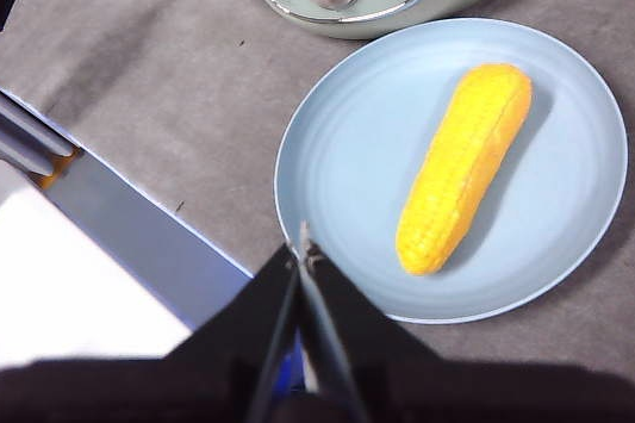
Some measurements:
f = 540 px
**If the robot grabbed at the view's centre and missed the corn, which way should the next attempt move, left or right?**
right

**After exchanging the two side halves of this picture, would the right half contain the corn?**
no

